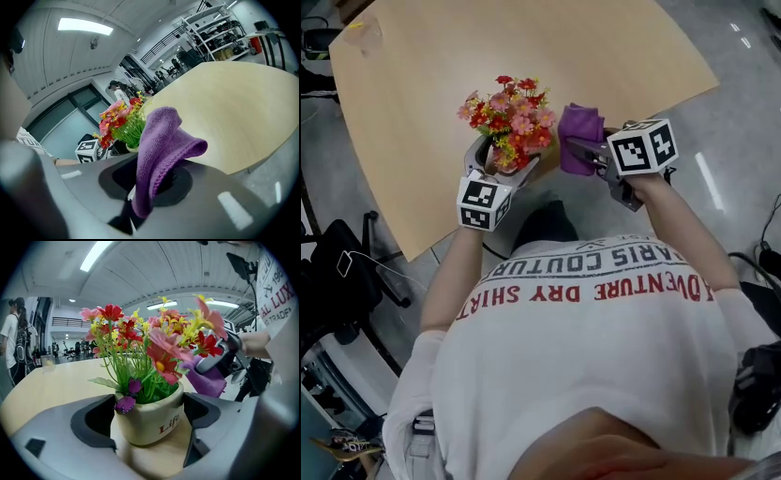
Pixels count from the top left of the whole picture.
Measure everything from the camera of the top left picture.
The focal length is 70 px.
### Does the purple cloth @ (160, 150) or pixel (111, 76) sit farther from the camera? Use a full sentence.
In this photo, of the purple cloth @ (160, 150) and pixel (111, 76), the more distant one is pixel (111, 76).

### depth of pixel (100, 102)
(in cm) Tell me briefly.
Pixel (100, 102) appears at a camera distance of 246.4 cm.

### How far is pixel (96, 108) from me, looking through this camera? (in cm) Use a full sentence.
From where the picture was taken, pixel (96, 108) is about 227.0 cm away.

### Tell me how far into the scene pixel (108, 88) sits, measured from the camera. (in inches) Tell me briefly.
Along the camera's viewing axis, pixel (108, 88) is 86.5 in out.

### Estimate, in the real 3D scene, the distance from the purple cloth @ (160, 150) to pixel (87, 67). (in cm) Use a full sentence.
The estimated distance from pixel (87, 67) to the purple cloth @ (160, 150) is 327.7 cm.

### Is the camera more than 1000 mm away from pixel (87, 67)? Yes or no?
Yes

